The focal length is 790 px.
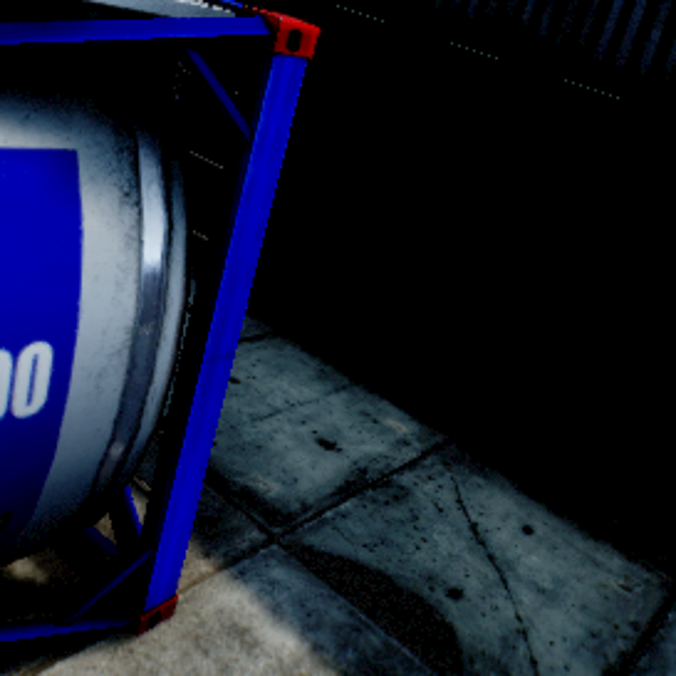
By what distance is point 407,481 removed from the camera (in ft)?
19.5

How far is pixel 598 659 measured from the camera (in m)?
4.75

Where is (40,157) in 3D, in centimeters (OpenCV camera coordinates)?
(-100, -64, 281)

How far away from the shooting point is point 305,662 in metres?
4.30

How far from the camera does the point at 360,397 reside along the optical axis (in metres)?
6.92

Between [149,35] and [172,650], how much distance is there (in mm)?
2922

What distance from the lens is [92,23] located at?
2710mm

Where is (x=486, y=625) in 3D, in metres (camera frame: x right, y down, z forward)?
(0.90, 1.64, 4.81)

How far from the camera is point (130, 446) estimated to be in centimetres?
363

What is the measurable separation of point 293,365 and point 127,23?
460cm

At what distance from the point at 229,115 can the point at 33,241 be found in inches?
33.9

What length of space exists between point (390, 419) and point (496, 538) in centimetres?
148

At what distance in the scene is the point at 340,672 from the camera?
429cm

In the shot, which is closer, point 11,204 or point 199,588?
point 11,204

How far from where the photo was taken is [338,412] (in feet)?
21.7

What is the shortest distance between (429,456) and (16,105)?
14.3 feet

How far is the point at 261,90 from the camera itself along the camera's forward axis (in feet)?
10.3

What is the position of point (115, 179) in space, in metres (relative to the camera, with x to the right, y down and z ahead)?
(-0.82, -0.61, 3.04)

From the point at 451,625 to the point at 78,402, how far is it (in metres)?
2.64
